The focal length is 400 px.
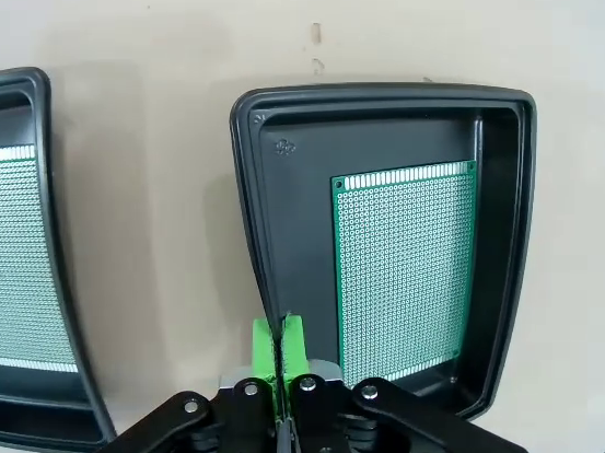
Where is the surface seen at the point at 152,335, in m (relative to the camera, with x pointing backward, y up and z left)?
(-0.180, -0.054, 0.074)

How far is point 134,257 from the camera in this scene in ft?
0.550

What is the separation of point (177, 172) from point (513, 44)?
0.182m

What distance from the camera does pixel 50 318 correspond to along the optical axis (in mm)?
166

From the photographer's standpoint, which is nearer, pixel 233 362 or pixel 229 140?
pixel 229 140

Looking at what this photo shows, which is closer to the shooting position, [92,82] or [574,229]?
[92,82]

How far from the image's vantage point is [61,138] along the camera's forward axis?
0.145 metres

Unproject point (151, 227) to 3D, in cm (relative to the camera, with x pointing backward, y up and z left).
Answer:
(-16.6, 0.0, 6.6)

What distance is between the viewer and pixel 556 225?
0.701 ft

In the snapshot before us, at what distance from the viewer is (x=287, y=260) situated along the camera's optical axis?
16.2 centimetres

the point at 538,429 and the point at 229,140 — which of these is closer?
the point at 229,140

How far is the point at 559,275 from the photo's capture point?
22.7 centimetres

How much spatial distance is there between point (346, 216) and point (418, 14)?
0.101m

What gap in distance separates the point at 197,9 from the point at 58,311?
0.154m

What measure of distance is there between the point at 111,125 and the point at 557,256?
0.870 ft

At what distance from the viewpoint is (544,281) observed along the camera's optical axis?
0.738 feet

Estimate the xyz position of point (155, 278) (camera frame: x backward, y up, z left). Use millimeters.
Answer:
(-172, -24, 67)

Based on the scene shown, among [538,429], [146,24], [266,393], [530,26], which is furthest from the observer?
[538,429]

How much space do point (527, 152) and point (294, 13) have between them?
11.8 cm

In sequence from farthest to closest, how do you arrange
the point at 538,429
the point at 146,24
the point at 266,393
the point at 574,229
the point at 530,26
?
1. the point at 538,429
2. the point at 574,229
3. the point at 530,26
4. the point at 146,24
5. the point at 266,393

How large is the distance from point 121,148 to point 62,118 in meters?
0.031

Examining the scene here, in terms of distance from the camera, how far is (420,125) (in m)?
0.161

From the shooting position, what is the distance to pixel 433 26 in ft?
0.538
